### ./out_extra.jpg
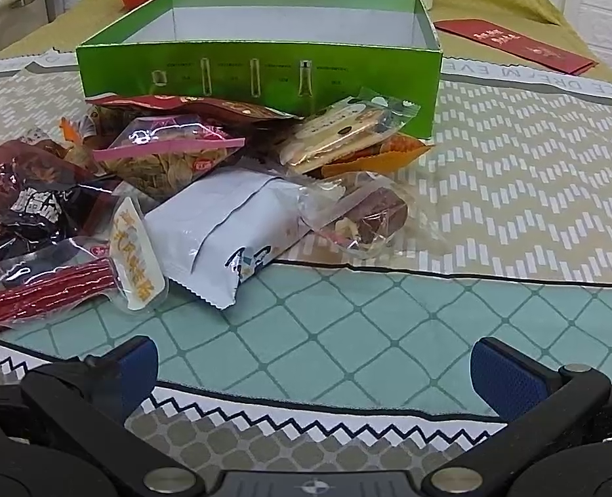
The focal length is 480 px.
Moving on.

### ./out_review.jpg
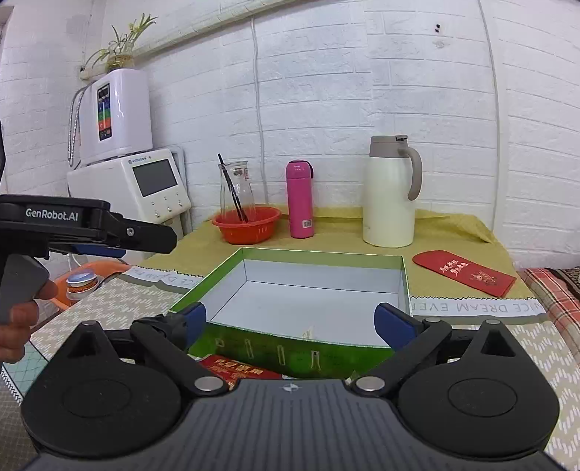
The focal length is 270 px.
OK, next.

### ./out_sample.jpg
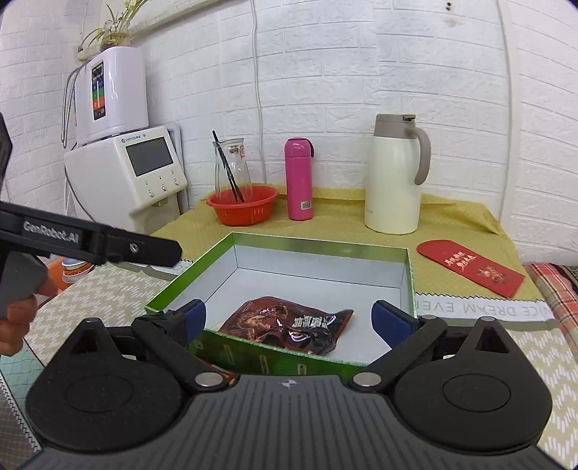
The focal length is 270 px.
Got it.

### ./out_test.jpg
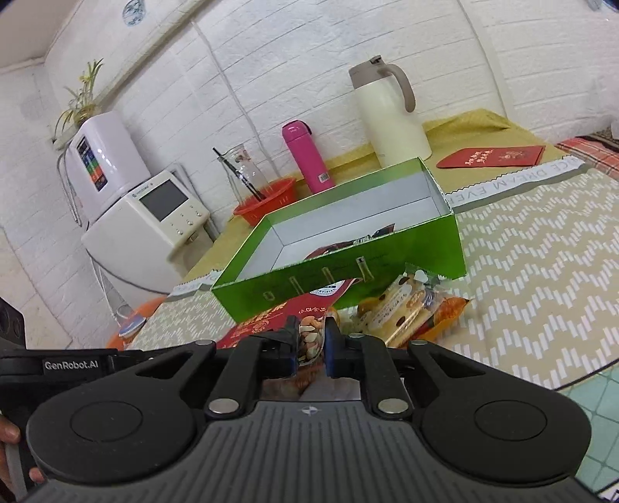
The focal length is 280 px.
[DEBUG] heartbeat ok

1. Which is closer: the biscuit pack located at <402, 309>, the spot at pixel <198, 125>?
The biscuit pack located at <402, 309> is closest.
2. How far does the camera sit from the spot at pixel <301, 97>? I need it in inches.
Somewhere near 27 inches.
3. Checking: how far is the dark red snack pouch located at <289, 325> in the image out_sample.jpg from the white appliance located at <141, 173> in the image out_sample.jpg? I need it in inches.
25 inches or so.
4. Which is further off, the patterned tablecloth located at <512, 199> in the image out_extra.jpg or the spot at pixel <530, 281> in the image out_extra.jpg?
The patterned tablecloth located at <512, 199> in the image out_extra.jpg is the farther one.
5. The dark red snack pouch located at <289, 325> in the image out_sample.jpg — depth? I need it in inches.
Roughly 12 inches.
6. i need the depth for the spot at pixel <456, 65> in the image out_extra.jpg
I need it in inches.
Approximately 19 inches.
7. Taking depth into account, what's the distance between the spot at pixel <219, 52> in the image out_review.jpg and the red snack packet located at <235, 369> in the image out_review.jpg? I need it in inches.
Somewhere around 34 inches.
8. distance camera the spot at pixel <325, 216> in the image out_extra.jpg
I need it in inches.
Roughly 9 inches from the viewpoint.
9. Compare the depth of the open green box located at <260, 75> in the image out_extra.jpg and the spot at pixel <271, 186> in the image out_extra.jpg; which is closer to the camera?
That's the spot at pixel <271, 186> in the image out_extra.jpg.
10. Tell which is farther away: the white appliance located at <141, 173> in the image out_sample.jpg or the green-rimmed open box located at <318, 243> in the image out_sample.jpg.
The white appliance, by depth.
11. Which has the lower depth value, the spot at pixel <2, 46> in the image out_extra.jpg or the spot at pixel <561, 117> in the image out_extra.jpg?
Closer: the spot at pixel <561, 117> in the image out_extra.jpg
